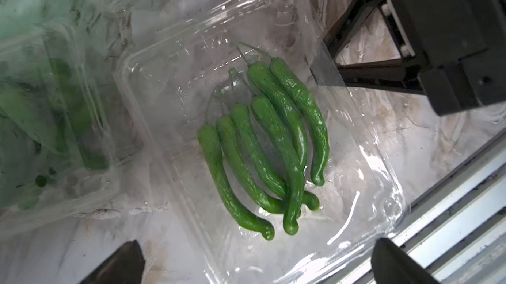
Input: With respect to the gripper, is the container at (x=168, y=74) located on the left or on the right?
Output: left
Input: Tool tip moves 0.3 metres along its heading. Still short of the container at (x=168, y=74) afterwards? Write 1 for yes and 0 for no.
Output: 0
